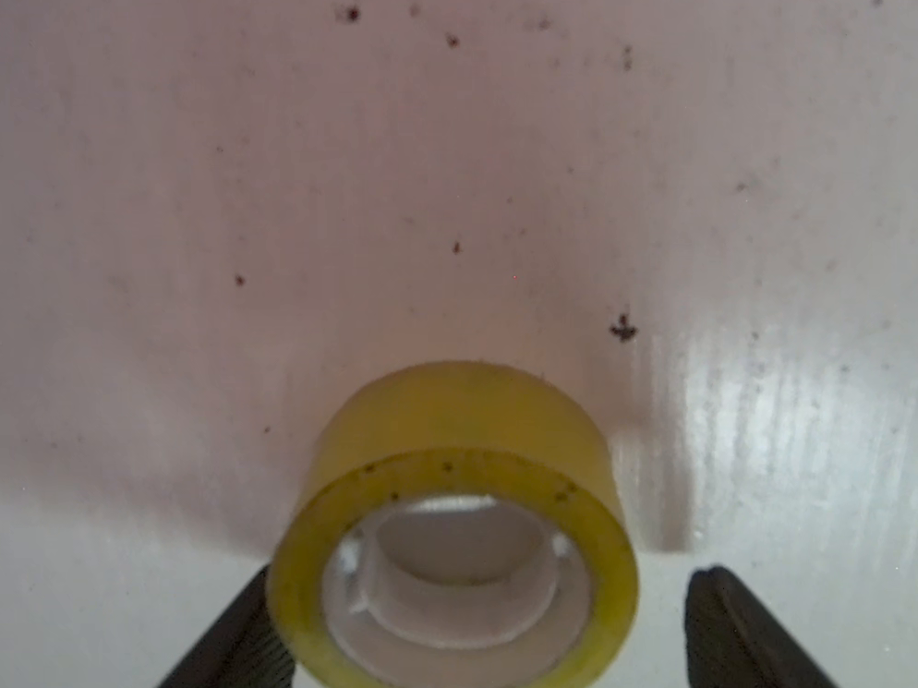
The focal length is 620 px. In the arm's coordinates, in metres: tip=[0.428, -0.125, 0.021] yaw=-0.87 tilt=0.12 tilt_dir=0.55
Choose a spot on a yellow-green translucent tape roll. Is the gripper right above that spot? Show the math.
Yellow-green translucent tape roll: pixel (452, 586)
Spot straight below the gripper: (487, 605)
Offset right in the picture ≈ -0.006 m
Offset up in the picture ≈ -0.003 m
Picture right, in the arm's axes = (cos(yaw), sin(yaw)) = (cos(-0.87), sin(-0.87)) = (0.645, -0.764)
Picture up, in the arm's axes = (-sin(yaw), cos(yaw)) = (0.764, 0.645)
Move = offset right · picture right + offset up · picture up = -0.006 · (0.645, -0.764) + (-0.003) · (0.764, 0.645) = (-0.006, 0.003) m
Target = tip + move = (0.428, -0.125) + (-0.006, 0.003) = (0.422, -0.122) m
Length of the move = √((-0.006)² + 0.003²) = 0.007 m
Lined up (within 0.02 m)? 0.007 < 0.02, so yes
